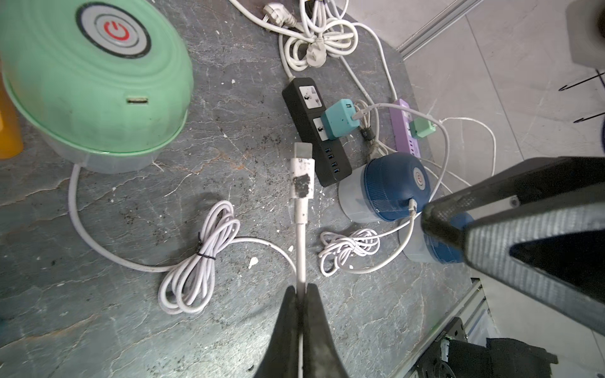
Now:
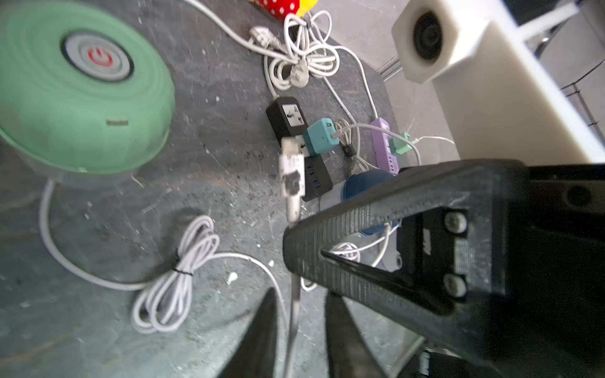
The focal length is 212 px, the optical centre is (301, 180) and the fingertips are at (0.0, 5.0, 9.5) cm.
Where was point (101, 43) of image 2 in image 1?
[117, 16]
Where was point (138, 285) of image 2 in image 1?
[164, 267]
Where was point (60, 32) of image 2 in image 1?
[75, 4]
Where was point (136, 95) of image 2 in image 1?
[154, 72]
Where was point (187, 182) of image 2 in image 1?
[206, 167]
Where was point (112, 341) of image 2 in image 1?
[142, 321]
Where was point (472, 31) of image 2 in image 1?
out of view
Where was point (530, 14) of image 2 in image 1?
out of view
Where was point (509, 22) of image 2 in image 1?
out of view
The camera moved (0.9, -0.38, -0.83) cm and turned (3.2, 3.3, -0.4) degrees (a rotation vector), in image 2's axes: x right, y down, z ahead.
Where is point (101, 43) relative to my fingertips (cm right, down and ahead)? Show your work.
In image 1: (117, 16)
Lens distortion: small
With the camera's turn undone = (117, 16) rotated by (-3.2, -3.3, 0.4) degrees = (104, 25)
Disparity in y = 25 - 43 = -18 px
Pixels from centre = 25 - 180 = -155 px
Depth = (focal length * move down - pixels from centre * move ahead) / disparity = (212 * (-0.38) - (-155) * (-0.83)) / (-18) = (-80.56 - 128.65) / (-18) = -209.21 / (-18) = 11.6 cm
Right of the camera: about -11.0 cm
Down from the camera: about -7.0 cm
From the fingertips = (right, down, depth) - fingertips = (-11.0, -7.0, 11.6) - (0.0, 5.0, 9.5) = (-11.0, -12.0, 2.1) cm
Would closing now pinch that exact spot? no
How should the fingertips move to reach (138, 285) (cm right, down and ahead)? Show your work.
In image 1: (164, 267)
Lens distortion: small
With the camera's turn undone = (164, 267) rotated by (-3.2, -3.3, 0.4) degrees = (141, 284)
Disparity in x = 141 - 138 = 3 px, too small to triangulate
Depth by eye: about 18.1 cm
Right of the camera: about -14.0 cm
Down from the camera: about 8.4 cm
From the fingertips = (right, down, depth) - fingertips = (-14.0, 8.4, 18.1) - (0.0, 5.0, 9.5) = (-14.0, 3.4, 8.6) cm
Would closing now pinch that exact spot? no
